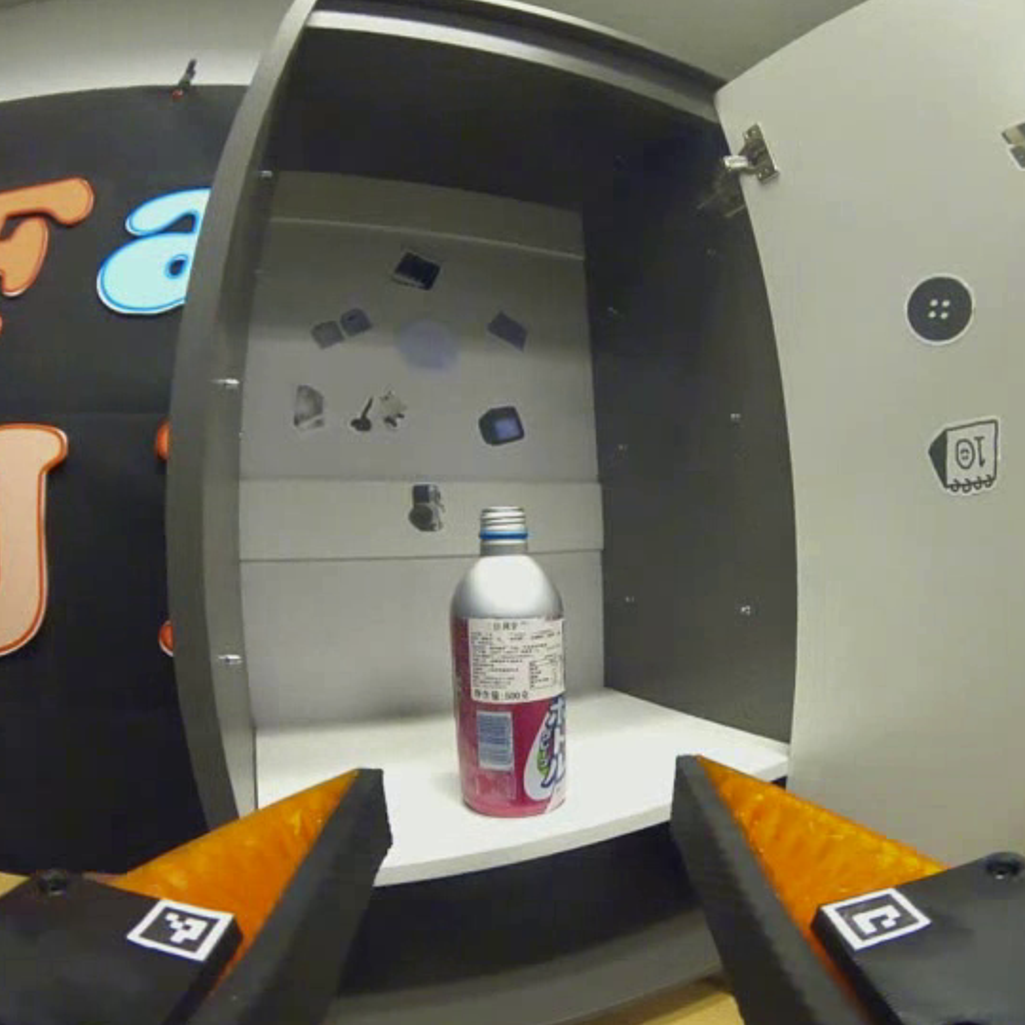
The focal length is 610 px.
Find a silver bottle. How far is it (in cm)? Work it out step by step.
Position in the image: (507, 678)
Edges: (452, 664), (563, 660)
Size in pixels = √((563 − 452)² + (664 − 660)²) = 111 px
Actual size ≈ 6.3 cm
Depth = focal length × actual size / size in pixels = 610 × 6.3 / 111 = 34.6 cm
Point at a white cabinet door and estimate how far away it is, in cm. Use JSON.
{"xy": [1016, 471], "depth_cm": 23.3}
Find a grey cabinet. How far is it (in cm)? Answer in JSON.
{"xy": [211, 433], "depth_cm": 24.1}
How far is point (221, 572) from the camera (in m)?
0.28
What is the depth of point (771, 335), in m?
0.40
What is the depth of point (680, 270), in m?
0.51
